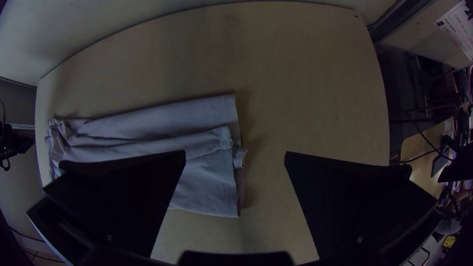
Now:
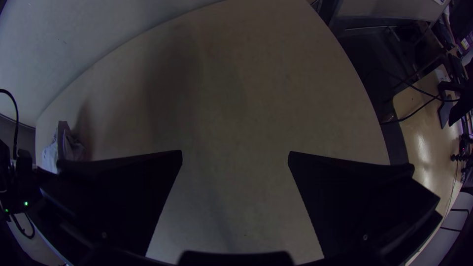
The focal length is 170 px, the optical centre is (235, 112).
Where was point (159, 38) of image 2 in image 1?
[204, 25]
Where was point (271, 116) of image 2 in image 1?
[313, 153]
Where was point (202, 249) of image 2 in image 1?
[221, 250]
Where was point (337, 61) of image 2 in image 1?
[378, 110]
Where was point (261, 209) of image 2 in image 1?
[281, 227]
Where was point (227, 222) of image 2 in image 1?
[250, 233]
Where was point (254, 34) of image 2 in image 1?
[316, 58]
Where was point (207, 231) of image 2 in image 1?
[230, 238]
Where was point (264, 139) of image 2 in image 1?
hidden
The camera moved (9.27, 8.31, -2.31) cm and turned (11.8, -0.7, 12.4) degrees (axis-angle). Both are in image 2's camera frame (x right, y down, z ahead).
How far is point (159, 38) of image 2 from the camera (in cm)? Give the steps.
Same point in image 1: (204, 25)
Lens distortion: too large to triangulate
Depth by eye ≈ 33.2 cm
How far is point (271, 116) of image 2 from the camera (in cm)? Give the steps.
Same point in image 1: (313, 153)
Lens distortion: too large to triangulate
Depth by eye ≈ 25.8 cm
